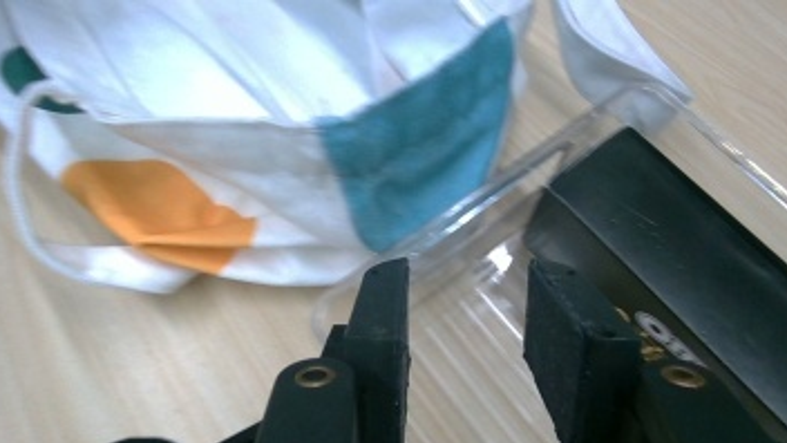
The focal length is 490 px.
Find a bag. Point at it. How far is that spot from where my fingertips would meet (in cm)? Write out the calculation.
Where the fingertips would meet: at (464, 296), depth ≈ 11.2 cm
Bag: at (264, 130), depth ≈ 15.6 cm
Forward = object depth - fingertip depth = 15.6 - 11.2 = 4.4 cm
Right of the fingertips ≈ -6.1 cm
Down from the fingertips ≈ -5.1 cm
Total distance = √(forward² + right² + down²) = √(4.4² + (-6.1)² + (-5.1)²) = 9.1 cm
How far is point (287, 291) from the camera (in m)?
0.232
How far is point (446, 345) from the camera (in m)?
0.223
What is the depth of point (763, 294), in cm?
17.2
